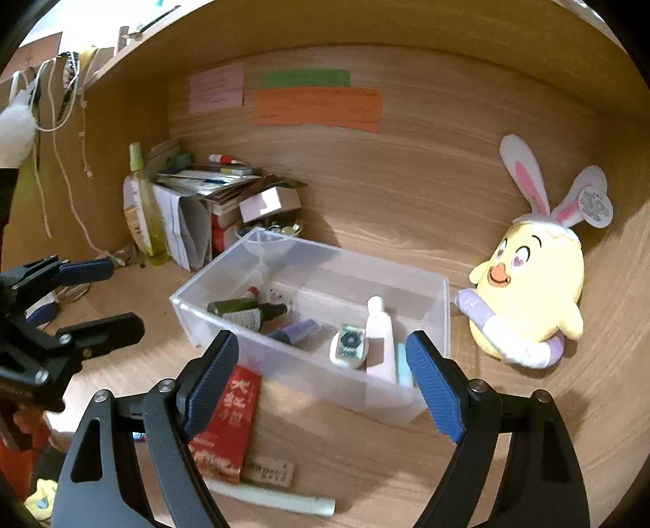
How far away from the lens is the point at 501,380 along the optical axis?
0.225 metres

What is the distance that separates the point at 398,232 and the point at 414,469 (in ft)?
1.044

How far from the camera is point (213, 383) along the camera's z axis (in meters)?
0.081

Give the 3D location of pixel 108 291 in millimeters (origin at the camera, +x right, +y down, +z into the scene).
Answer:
(-364, 38, 315)

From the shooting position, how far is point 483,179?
0.272 m

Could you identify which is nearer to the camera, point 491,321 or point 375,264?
point 491,321

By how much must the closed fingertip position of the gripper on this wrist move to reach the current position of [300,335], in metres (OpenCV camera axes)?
(-0.023, 0.034, 0.134)

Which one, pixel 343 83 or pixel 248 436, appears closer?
pixel 248 436

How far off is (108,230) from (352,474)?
57.2 cm

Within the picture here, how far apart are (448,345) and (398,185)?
0.771 ft

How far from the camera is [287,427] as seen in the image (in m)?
0.195

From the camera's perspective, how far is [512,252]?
216 millimetres

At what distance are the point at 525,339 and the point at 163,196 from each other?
0.496 m

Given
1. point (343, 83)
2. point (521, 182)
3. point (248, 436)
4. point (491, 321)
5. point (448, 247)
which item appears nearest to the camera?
point (248, 436)

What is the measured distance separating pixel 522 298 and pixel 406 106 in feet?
0.892

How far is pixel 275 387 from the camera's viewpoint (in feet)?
0.757

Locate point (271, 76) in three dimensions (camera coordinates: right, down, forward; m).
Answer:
(-0.078, -0.308, 0.306)

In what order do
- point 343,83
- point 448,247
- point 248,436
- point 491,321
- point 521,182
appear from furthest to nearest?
point 448,247 → point 343,83 → point 521,182 → point 491,321 → point 248,436

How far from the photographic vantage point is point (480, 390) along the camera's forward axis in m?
0.065

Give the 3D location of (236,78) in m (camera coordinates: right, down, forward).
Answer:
(-0.147, -0.333, 0.326)

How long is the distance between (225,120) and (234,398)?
0.443 m

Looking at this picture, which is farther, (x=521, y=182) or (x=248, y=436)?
(x=521, y=182)

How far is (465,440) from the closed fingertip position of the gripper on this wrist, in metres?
0.091

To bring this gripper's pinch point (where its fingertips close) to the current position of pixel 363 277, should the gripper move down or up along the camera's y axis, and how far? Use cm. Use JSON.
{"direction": "up", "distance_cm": 2.7}

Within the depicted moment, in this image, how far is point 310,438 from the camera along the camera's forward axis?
0.187 metres

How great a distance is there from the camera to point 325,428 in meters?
0.196

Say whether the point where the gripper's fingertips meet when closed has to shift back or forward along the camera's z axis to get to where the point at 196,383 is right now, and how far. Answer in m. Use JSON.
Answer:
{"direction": "back", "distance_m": 0.058}
